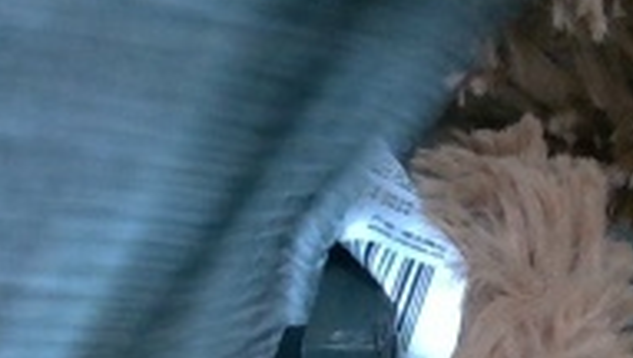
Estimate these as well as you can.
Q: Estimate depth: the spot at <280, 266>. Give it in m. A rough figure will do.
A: Somewhere near 0.09 m.
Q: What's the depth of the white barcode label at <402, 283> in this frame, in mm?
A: Maybe 80 mm.
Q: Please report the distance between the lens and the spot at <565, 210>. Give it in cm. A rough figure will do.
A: I'd say 9 cm.
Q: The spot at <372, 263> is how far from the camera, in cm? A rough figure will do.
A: Looks like 8 cm.
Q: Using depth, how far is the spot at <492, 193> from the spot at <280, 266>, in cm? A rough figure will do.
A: Approximately 3 cm.
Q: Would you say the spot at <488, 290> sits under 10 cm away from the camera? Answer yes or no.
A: yes
